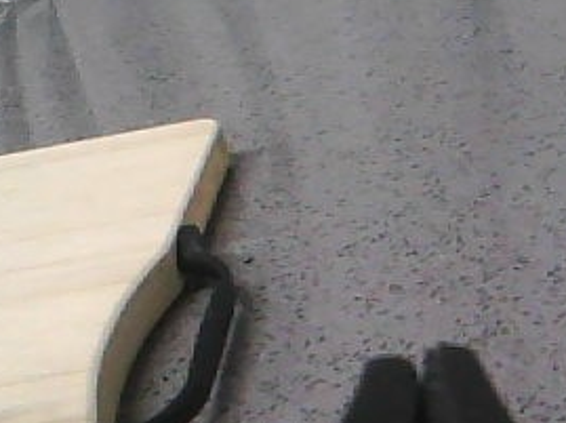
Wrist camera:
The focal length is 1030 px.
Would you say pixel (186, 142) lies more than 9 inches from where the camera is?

Yes.

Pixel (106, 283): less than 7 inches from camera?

No.

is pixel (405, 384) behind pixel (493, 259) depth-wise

No.

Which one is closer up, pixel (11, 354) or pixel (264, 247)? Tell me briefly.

Looking at pixel (11, 354) and pixel (264, 247), what sits nearer the lens is pixel (11, 354).

